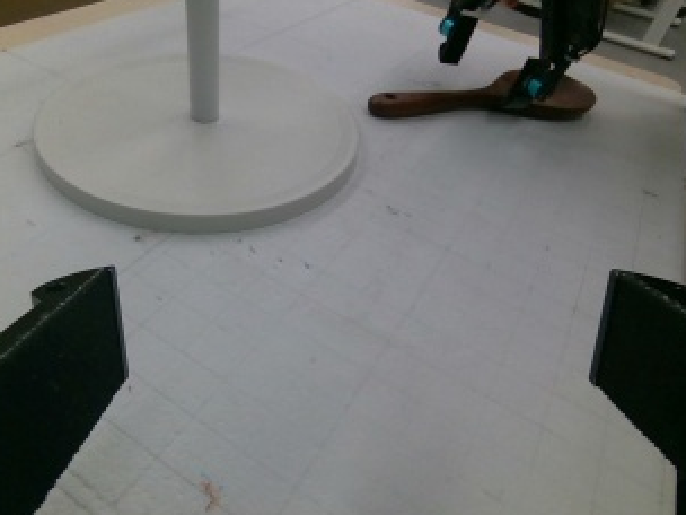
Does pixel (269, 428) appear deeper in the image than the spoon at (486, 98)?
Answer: No
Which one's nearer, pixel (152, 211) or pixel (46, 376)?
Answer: Pixel (46, 376)
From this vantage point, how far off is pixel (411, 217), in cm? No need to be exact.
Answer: Around 30 cm
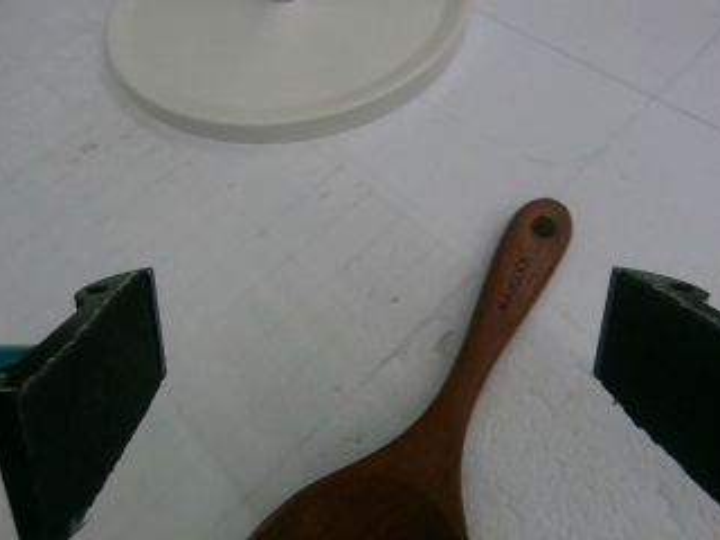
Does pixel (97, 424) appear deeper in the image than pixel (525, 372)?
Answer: No
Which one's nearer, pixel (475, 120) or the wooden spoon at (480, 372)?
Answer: The wooden spoon at (480, 372)
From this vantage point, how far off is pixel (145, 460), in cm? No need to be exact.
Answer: Around 16 cm
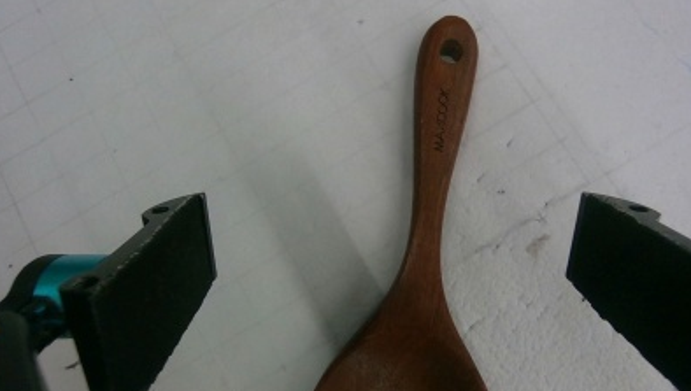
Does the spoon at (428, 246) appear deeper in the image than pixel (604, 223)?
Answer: Yes
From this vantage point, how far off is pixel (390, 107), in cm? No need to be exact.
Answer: Around 16 cm
